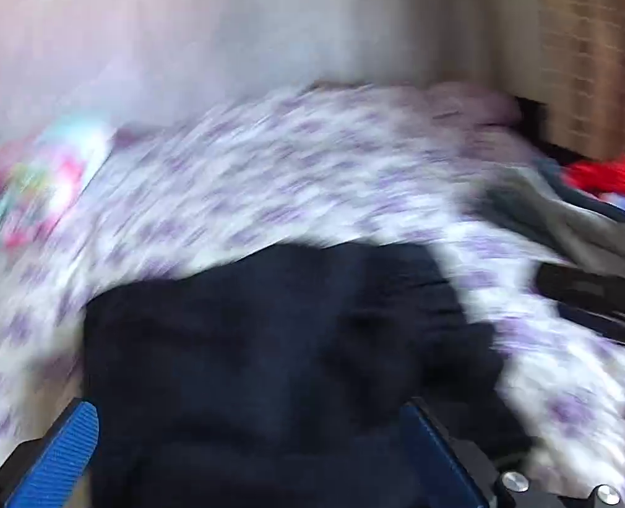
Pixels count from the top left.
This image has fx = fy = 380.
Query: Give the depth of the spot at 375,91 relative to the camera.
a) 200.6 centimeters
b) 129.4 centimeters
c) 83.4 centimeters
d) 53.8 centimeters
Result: c
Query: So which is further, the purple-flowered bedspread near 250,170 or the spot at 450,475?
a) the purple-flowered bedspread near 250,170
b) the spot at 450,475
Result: a
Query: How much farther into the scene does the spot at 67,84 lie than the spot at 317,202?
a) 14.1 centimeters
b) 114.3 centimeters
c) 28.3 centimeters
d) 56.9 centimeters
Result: a
